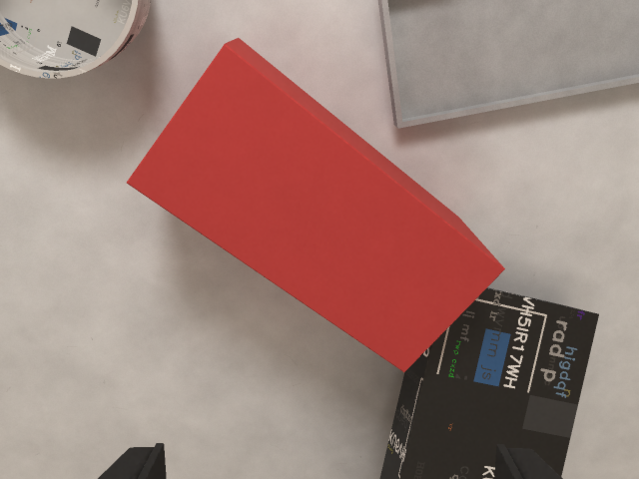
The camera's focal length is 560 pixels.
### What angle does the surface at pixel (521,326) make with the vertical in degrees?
70

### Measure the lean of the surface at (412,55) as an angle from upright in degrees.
90

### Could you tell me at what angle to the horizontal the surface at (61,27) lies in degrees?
0

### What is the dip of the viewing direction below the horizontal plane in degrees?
68

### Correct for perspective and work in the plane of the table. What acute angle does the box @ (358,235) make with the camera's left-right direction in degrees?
39

